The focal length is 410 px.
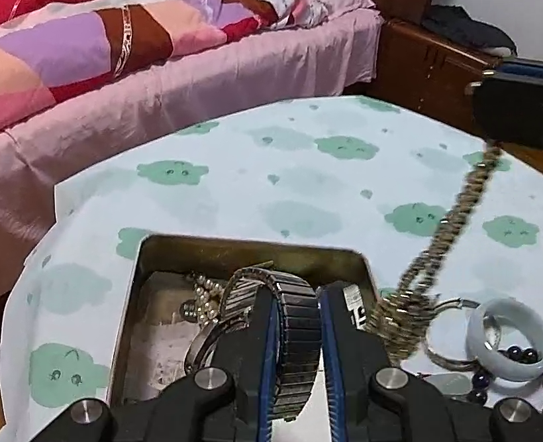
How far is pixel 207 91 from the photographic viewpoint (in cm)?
98.1

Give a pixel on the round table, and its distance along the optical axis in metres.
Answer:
(343, 167), 0.411 metres

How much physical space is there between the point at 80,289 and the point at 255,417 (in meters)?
0.231

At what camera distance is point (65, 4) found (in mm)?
870

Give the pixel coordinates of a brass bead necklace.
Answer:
(449, 240)

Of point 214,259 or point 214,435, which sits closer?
point 214,435

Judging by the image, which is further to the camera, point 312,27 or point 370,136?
point 312,27

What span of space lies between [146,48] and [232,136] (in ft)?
1.990

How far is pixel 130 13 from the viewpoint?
88.1 centimetres

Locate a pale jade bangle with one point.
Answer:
[508, 337]

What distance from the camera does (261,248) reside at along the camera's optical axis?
265mm

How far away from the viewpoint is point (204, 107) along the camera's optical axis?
3.249 ft

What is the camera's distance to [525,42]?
1482mm

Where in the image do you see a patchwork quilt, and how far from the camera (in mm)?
(59, 50), 722 mm

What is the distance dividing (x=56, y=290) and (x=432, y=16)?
1.801m

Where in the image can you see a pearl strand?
(208, 292)

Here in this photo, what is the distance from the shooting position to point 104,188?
342 millimetres

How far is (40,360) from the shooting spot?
0.218 meters

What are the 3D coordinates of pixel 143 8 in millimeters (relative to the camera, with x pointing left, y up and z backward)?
(345, 547, -927)

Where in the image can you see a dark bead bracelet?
[522,382]

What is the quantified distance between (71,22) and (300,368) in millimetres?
945

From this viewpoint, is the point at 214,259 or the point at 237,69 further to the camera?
the point at 237,69

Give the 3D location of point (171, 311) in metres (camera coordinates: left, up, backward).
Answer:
(0.066, -0.060, -0.261)
